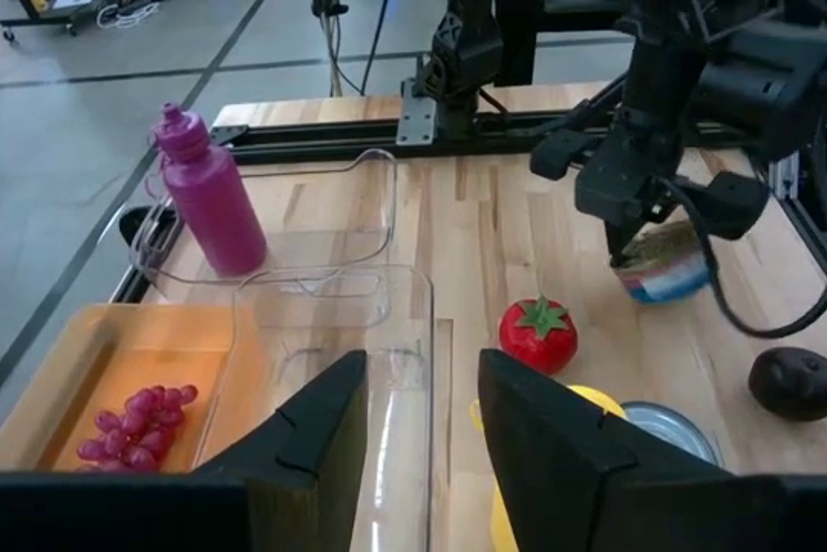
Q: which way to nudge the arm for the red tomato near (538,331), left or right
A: right
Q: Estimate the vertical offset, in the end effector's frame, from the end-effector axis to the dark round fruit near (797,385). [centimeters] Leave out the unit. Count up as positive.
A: -14.4
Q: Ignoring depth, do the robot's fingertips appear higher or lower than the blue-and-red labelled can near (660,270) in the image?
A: lower
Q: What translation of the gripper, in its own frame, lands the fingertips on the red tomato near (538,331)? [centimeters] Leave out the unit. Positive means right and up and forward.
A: (11.9, -12.5, 27.5)
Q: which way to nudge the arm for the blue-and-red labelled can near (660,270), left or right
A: right
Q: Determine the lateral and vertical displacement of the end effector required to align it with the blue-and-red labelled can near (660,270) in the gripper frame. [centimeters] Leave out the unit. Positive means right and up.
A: (24.5, -9.1)
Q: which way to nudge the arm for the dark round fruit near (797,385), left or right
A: right
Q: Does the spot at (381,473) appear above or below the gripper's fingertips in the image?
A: below
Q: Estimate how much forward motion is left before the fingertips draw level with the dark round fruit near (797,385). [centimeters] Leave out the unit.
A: 22.3
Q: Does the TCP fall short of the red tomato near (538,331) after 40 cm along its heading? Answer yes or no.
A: no
